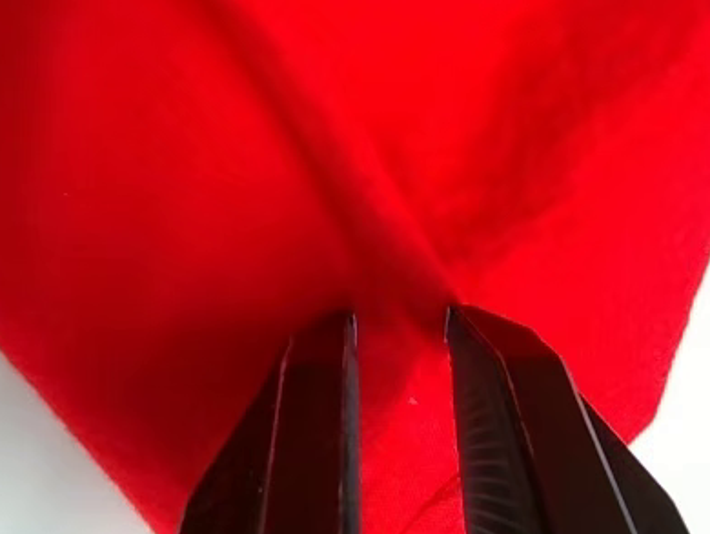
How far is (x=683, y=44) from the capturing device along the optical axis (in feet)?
0.37

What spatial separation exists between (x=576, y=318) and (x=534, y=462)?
0.06 metres

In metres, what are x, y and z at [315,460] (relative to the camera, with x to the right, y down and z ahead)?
(-0.003, 0.017, 0.063)

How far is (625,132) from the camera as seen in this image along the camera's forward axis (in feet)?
0.36

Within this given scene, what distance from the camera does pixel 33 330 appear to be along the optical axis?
0.08 meters

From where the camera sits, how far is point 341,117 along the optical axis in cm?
8.8

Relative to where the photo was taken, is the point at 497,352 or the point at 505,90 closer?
the point at 497,352

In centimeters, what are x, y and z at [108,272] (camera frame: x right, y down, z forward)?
(-2.9, 0.1, 8.4)

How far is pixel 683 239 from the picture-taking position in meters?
0.12

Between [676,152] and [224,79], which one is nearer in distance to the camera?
[224,79]

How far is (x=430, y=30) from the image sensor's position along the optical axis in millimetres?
97

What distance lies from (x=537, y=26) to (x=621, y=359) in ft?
0.19

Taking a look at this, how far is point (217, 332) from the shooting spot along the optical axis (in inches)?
3.55

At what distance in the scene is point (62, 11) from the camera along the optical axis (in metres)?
0.07

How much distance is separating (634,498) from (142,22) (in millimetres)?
69

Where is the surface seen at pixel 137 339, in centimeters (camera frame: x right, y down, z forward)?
(-2.6, 0.9, 8.7)

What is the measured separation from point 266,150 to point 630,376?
0.257 ft

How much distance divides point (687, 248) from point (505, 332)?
59 mm

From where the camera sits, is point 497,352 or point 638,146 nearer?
point 497,352

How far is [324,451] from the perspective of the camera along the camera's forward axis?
6.4 cm
